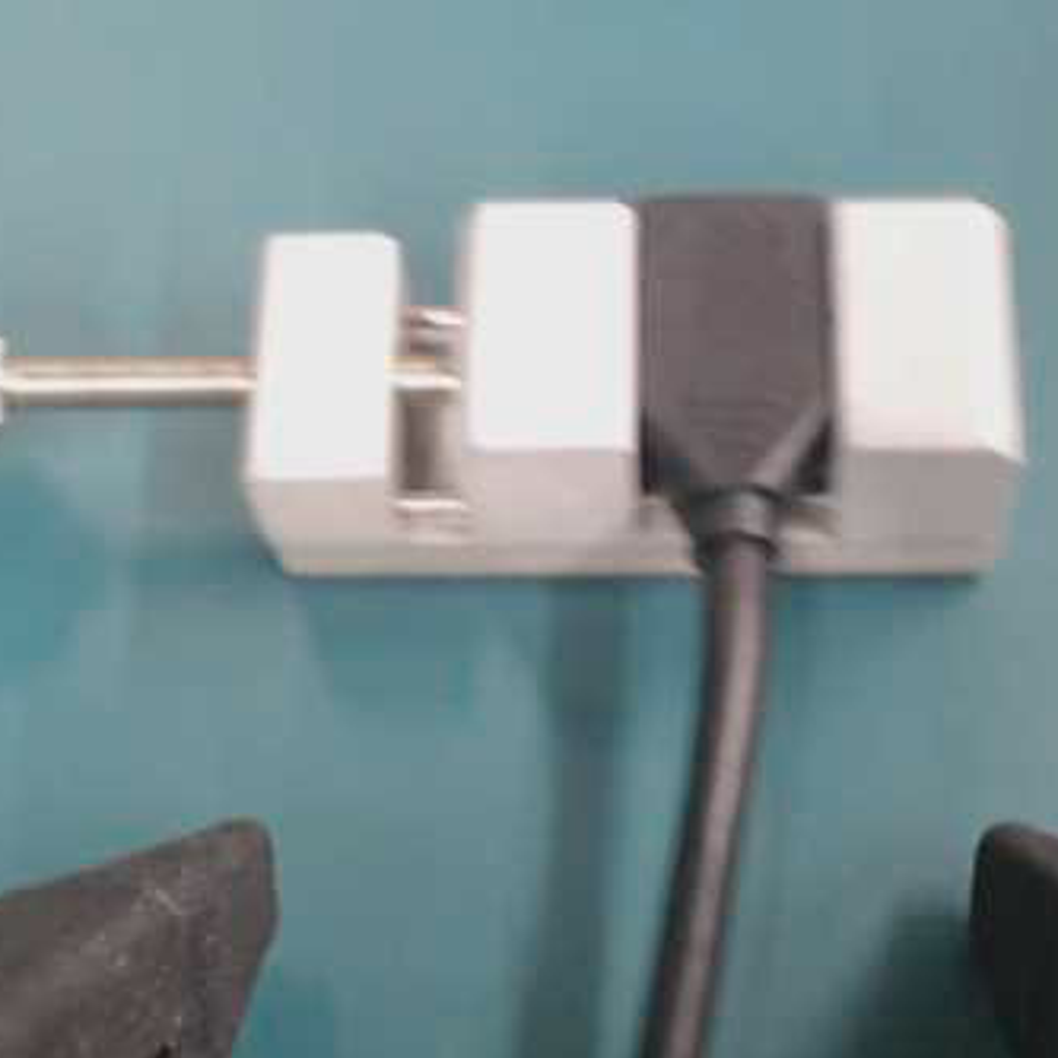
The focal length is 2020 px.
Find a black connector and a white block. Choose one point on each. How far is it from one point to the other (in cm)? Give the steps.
Black connector: at (732, 268), depth ~ 17.4 cm
White block: at (328, 316), depth ~ 18.1 cm
Difference in the image plane ~ 3.6 cm
Depth difference = 18.1 - 17.4 = 0.7 cm
Distance = sqrt(difference in the image plane**2 + depth difference**2) = sqrt(3.6**2 + 0.7**2) = 3.7 cm
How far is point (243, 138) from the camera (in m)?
0.21
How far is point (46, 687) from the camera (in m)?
0.19
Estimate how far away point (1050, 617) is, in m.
0.19
